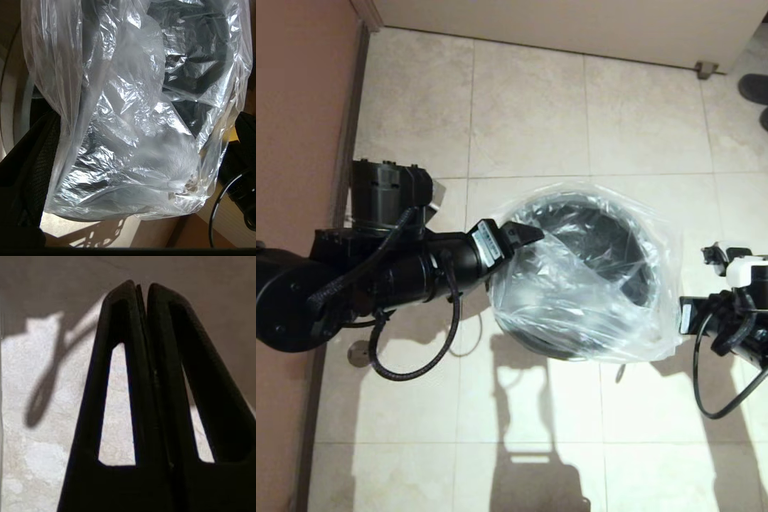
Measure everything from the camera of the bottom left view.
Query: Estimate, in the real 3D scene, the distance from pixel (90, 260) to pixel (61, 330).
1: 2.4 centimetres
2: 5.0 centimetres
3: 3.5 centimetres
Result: 2
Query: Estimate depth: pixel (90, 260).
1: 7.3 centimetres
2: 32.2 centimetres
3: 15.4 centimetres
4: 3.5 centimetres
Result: 2
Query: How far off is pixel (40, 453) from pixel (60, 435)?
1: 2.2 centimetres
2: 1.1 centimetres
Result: 1
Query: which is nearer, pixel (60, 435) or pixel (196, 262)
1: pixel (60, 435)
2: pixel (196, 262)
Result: 2
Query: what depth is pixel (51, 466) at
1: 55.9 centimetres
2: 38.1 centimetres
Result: 2
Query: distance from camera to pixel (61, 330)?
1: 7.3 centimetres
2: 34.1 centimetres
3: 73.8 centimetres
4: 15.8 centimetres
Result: 2
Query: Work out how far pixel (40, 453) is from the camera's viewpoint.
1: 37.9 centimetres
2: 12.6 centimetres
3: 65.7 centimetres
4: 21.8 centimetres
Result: 1
